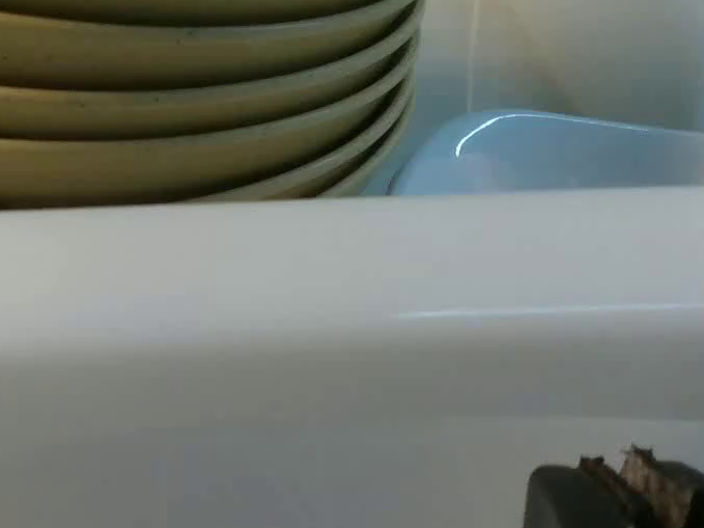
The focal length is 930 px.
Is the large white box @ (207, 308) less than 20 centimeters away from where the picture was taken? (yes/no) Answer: yes
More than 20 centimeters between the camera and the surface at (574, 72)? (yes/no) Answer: yes
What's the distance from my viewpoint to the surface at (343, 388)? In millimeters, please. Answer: ~129 millimeters
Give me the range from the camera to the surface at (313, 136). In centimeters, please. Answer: ~24.1 centimeters
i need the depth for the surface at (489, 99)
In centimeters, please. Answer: ~48.7 centimeters
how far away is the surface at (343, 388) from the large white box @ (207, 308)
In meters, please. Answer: ~0.022 meters
